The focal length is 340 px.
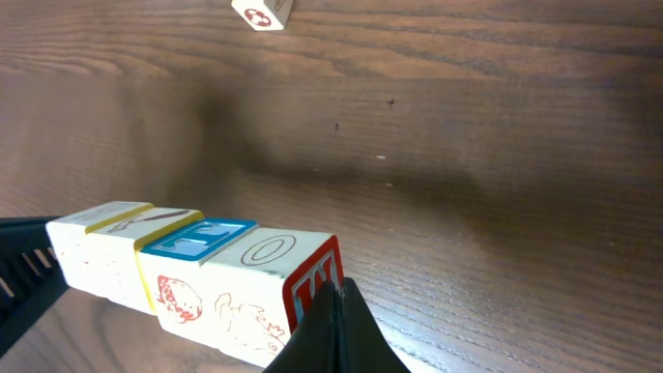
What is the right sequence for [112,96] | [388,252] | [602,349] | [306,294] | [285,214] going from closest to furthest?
[306,294], [602,349], [388,252], [285,214], [112,96]

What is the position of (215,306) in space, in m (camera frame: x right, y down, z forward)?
(-0.032, 0.035, 0.097)

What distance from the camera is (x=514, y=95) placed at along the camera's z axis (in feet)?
0.598

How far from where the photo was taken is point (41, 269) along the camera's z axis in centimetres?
14.5

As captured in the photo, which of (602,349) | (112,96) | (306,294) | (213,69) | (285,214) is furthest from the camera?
(112,96)

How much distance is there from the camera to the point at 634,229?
148 millimetres

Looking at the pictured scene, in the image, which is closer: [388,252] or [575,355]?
[575,355]

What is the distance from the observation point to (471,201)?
0.590ft

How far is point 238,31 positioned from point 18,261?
0.229 meters

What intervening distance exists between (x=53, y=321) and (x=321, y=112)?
0.320 meters

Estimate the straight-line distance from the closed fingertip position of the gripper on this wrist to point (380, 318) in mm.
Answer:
104

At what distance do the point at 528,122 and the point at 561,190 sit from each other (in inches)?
1.52

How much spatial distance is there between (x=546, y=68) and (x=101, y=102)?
0.409m

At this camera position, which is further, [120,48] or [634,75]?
[120,48]

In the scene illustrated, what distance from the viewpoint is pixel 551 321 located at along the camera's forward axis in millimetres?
154

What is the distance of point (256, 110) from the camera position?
10.28 inches

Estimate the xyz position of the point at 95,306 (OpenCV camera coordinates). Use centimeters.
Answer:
(-20.4, 10.6, 29.1)

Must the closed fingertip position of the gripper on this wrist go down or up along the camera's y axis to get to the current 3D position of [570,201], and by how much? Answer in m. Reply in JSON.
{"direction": "up", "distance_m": 0.027}

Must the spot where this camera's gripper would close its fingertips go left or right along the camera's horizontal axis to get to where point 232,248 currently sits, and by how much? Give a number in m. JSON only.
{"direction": "left", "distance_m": 0.030}

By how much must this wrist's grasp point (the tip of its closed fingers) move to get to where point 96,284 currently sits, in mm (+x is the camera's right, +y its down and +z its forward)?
(-89, 4, 34)

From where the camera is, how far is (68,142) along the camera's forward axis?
0.374 meters

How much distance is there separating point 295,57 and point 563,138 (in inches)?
7.24

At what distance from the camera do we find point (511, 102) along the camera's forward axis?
182 millimetres

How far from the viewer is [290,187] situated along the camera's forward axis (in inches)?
9.13

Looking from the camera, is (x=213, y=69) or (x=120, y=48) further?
(x=120, y=48)

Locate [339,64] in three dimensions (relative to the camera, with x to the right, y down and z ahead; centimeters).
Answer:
(0.8, -8.5, 23.7)

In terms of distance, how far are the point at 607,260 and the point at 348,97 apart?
0.542 feet
